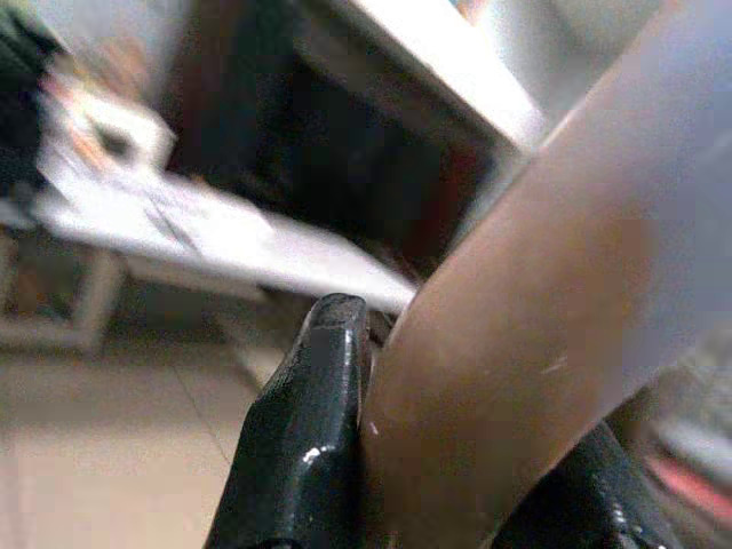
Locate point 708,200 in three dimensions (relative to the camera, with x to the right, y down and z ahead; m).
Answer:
(0.042, -0.008, 0.057)

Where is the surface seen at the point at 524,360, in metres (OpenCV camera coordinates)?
(0.022, 0.013, 0.066)

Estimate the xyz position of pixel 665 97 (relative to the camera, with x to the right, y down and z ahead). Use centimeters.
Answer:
(3.8, -2.1, 5.8)

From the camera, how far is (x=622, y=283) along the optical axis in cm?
6.1

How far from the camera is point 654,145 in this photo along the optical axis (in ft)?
0.190

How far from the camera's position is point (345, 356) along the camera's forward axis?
0.229 ft

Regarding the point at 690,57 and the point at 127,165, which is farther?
the point at 127,165

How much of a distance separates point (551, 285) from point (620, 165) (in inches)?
0.70

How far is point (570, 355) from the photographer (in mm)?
65

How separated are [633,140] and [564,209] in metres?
0.012

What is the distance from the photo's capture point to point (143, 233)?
76.8 cm

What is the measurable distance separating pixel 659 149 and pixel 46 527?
110.4 centimetres

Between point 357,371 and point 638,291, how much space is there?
40mm

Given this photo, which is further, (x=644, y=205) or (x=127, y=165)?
(x=127, y=165)

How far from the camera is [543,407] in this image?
67 mm

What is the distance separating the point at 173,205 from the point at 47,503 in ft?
2.018

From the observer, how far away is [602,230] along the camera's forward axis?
0.198ft

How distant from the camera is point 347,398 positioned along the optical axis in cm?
6.3

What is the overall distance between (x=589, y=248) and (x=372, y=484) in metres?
0.042

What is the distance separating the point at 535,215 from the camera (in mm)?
64
